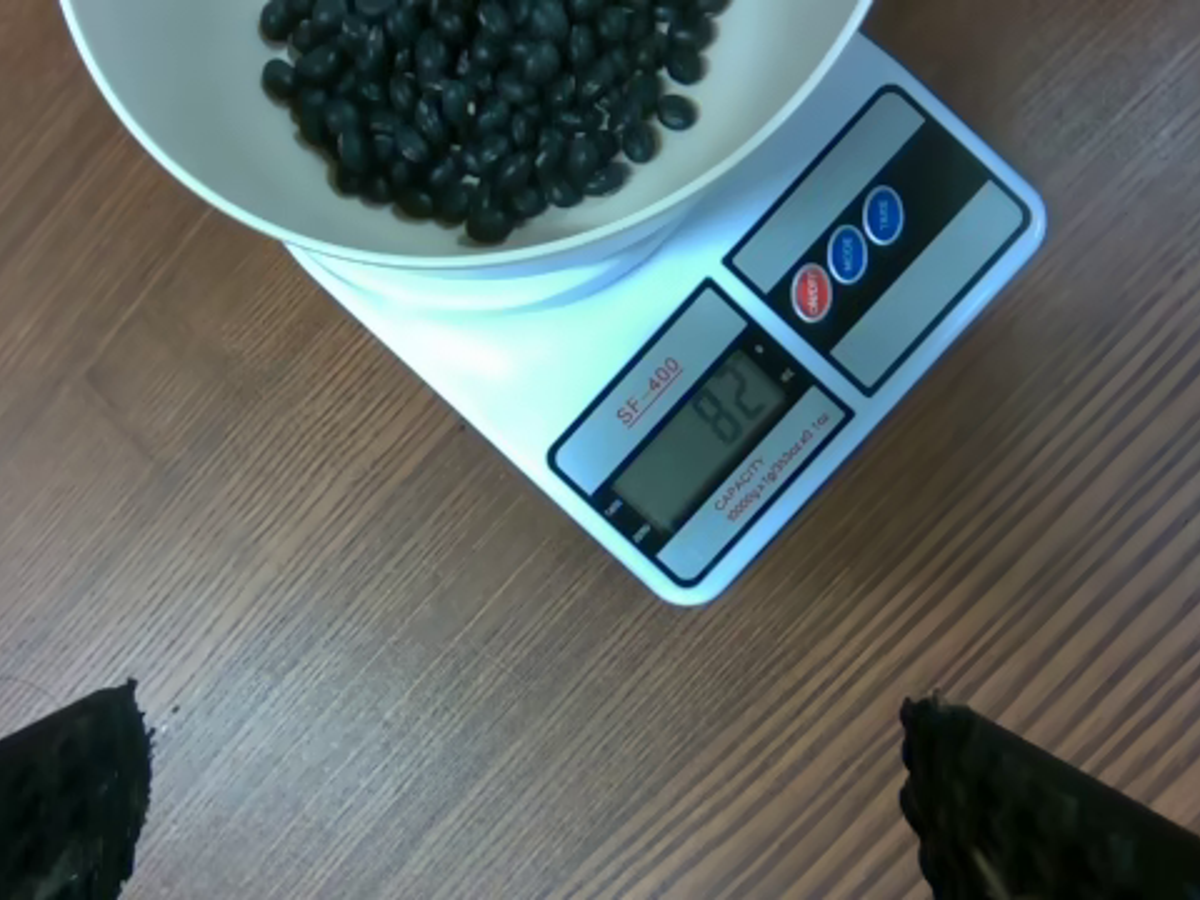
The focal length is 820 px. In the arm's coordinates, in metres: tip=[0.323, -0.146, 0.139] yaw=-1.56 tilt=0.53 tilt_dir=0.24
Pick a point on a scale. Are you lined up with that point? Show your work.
Scale: at (678, 396)
Spot straight below the gripper: (608, 595)
Error right in the image ≈ 0.021 m
Error up in the image ≈ 0.057 m
Image right, in the arm's axes = (cos(yaw), sin(yaw)) = (cos(-1.56), sin(-1.56)) = (0.011, -1.000)
Image up, in the arm's axes = (-sin(yaw), cos(yaw)) = (1.000, 0.011)
Move = error right × image right + error up × image up = 0.021 × (0.011, -1.000) + 0.057 × (1.000, 0.011) = (0.057, -0.020) m
Target = tip + move = (0.323, -0.146) + (0.057, -0.020) = (0.380, -0.166) m
Length of the move = √(0.057² + (-0.020)²) = 0.060 m
Lined up (within 0.02 m)? 0.060 ≥ 0.02, so no
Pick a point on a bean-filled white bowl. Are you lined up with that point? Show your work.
Bean-filled white bowl: at (173, 51)
Spot straight below the gripper: (608, 595)
Error right in the image ≈ -0.095 m
Error up in the image ≈ 0.131 m
Image right, in the arm's axes = (cos(yaw), sin(yaw)) = (cos(-1.56), sin(-1.56)) = (0.011, -1.000)
Image up, in the arm's axes = (-sin(yaw), cos(yaw)) = (1.000, 0.011)
Move = error right × image right + error up × image up = -0.095 × (0.011, -1.000) + 0.131 × (1.000, 0.011) = (0.130, 0.096) m
Target = tip + move = (0.323, -0.146) + (0.130, 0.096) = (0.453, -0.050) m
Length of the move = √(0.130² + 0.096²) = 0.162 m
Lined up (within 0.02 m)? 0.162 ≥ 0.02, so no
